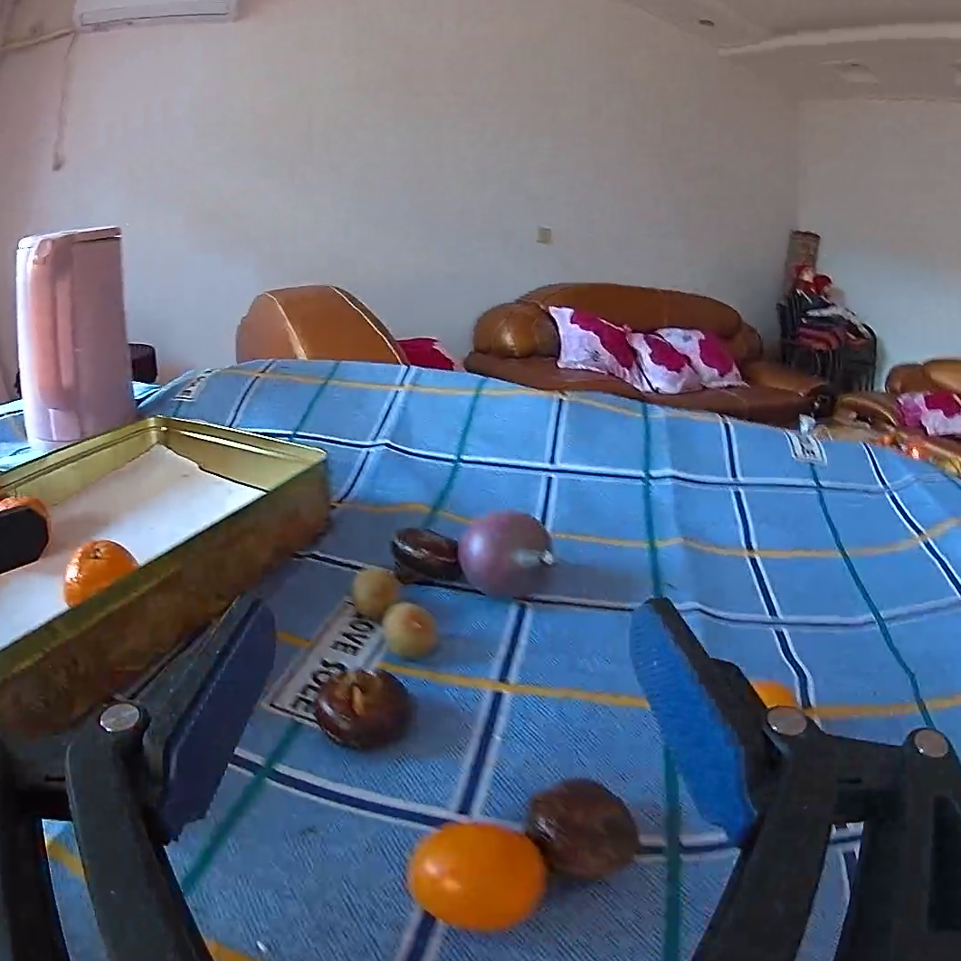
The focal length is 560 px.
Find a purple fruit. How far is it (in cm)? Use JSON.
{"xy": [506, 553], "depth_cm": 28.7}
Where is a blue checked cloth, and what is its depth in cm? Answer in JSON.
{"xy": [862, 582], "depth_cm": 29.5}
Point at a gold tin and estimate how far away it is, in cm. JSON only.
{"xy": [38, 684], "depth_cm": 16.5}
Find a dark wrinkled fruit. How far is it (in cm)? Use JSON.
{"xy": [581, 827], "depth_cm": 14.3}
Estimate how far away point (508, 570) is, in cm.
28.5
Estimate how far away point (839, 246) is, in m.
3.313
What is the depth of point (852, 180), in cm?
304.8
